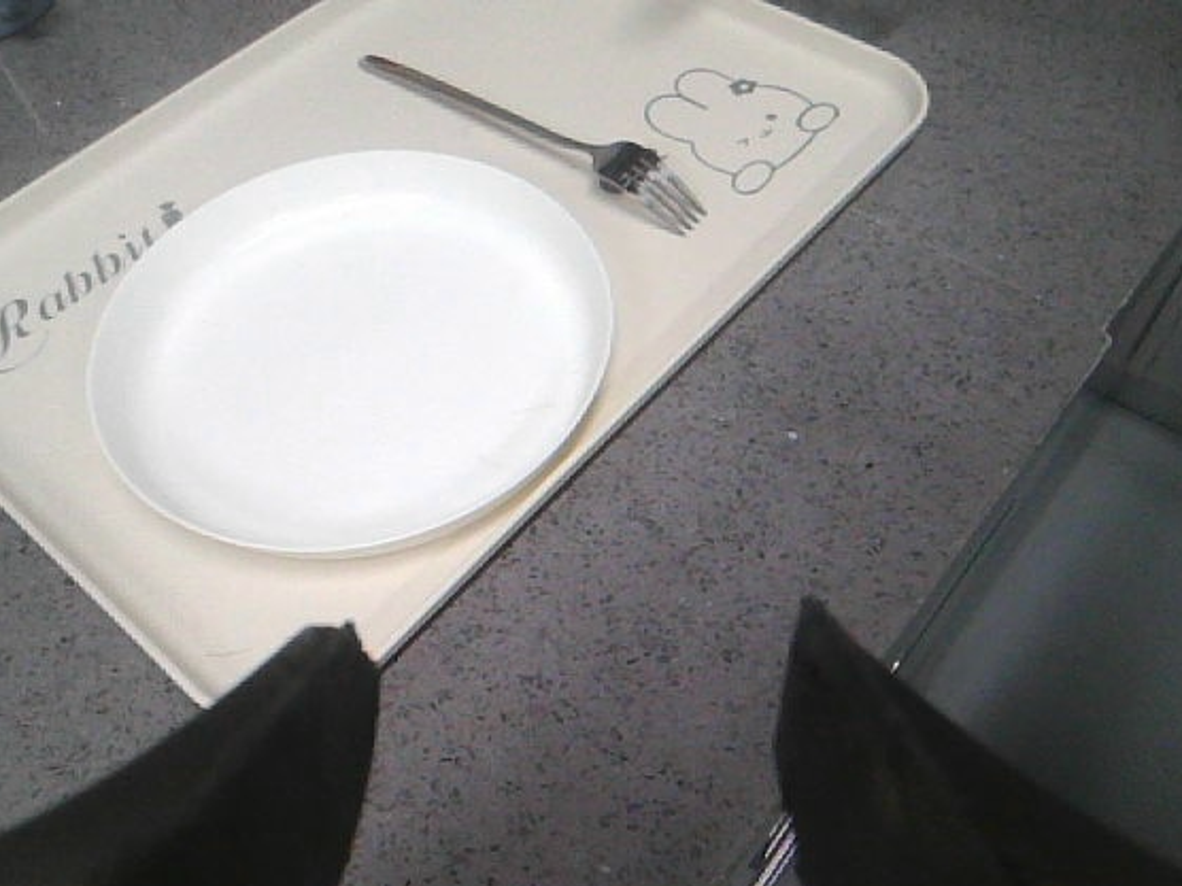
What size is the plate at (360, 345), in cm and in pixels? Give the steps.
Real size ≈ 18.3 cm
Edge pixels: (89, 406), (611, 302)
Apparent size = sqrt((611 - 89)^2 + (406 - 302)^2) = 532 px
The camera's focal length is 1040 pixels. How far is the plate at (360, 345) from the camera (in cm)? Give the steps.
Distance = focal length * real size / apparent size = 1040 * 18.3 / 532 = 35.8 cm
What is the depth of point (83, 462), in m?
0.367
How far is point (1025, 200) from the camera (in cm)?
40.9
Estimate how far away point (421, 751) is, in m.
0.304
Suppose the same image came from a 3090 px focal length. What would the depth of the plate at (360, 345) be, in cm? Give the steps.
Distance = focal length * real size / apparent size = 3090 * 18.3 / 532 = 106.3 cm
